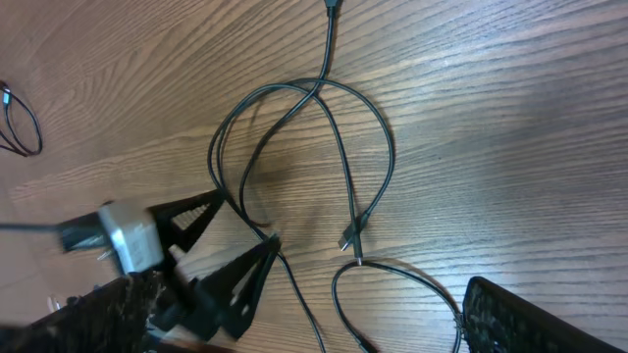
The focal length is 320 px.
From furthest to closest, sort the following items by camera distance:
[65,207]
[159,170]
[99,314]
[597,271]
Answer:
[65,207] > [159,170] > [597,271] > [99,314]

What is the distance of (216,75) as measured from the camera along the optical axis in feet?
1.20

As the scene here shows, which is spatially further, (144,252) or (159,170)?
(159,170)

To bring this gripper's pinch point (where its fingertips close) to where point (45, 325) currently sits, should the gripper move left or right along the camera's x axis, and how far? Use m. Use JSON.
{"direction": "left", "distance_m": 0.052}

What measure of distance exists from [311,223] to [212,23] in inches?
9.72

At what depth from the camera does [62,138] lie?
577 millimetres

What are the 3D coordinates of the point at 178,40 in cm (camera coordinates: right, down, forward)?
(-15.9, -16.1, 37.8)

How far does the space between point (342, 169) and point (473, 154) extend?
0.391 ft

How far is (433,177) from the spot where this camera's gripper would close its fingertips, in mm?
218

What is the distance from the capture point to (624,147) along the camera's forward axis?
0.21 meters

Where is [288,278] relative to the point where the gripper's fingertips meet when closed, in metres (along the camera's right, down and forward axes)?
(-0.028, 0.096, 0.307)

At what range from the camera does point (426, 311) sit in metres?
0.32

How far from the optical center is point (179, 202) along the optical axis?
320 mm

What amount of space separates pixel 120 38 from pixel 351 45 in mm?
335

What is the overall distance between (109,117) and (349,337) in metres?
0.47

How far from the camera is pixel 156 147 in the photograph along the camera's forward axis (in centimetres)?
45.4

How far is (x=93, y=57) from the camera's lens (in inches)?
18.33

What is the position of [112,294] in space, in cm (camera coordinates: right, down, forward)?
(-4.8, 2.9, 7.7)

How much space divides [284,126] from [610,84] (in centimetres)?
26.3

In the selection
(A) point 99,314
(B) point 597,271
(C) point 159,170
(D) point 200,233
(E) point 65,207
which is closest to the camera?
(A) point 99,314

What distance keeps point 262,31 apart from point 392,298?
308mm

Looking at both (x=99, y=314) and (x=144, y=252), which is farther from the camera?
(x=144, y=252)

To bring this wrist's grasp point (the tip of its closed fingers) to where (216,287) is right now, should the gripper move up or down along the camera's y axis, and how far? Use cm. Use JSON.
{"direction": "down", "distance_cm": 4.8}

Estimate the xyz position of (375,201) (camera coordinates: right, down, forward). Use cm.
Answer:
(6.3, 2.6, 31.4)

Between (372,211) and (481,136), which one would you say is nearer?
(481,136)

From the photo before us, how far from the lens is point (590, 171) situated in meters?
0.23

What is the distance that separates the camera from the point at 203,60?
1.207ft
